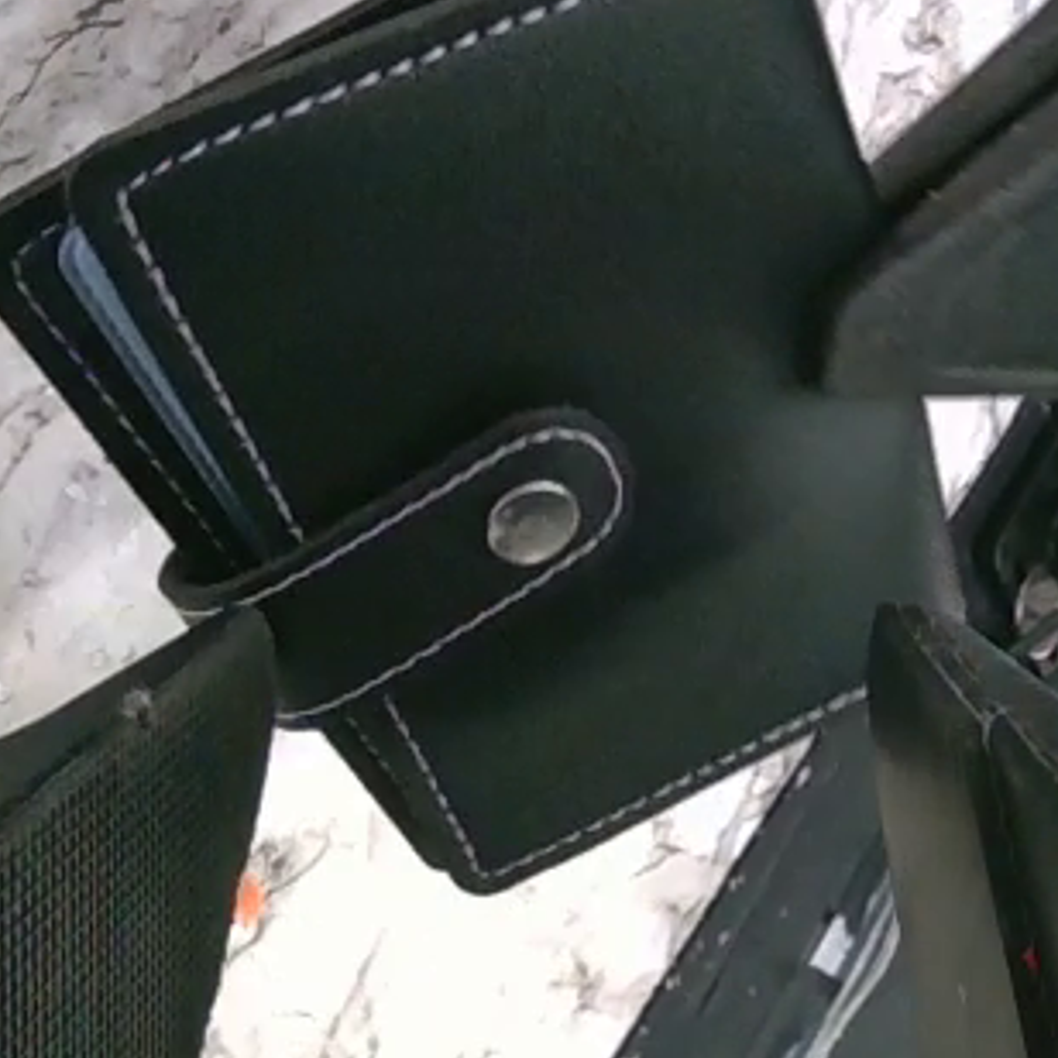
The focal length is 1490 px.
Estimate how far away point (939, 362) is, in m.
0.165
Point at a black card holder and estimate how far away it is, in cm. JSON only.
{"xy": [472, 245], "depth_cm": 14.3}
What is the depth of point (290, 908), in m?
0.280
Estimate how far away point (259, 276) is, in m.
0.138
